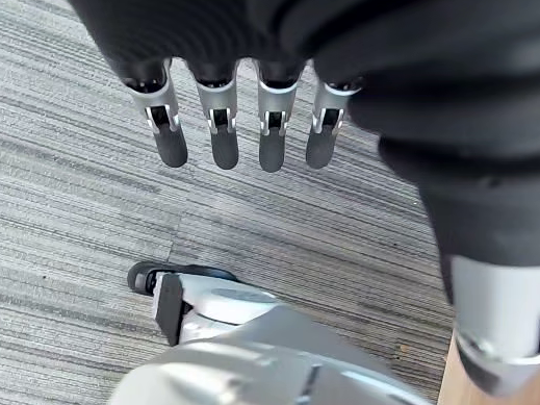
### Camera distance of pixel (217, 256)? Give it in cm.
The camera is 56.6 cm from pixel (217, 256).

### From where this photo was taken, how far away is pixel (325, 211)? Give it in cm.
Looks like 61.9 cm.

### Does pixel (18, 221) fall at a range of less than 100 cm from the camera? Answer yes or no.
Yes

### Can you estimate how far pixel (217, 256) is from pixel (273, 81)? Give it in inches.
18.6 in

